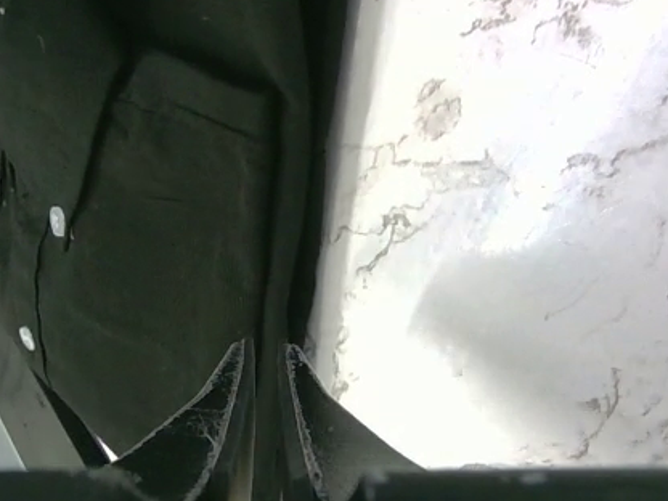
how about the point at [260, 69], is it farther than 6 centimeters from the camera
yes
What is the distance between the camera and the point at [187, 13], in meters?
0.163 meters
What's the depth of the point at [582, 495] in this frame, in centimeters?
3.4 centimeters
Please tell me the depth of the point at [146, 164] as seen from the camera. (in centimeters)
18.7 centimeters
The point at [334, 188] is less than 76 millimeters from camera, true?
no
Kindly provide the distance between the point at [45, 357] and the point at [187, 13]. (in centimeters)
17.8 centimeters
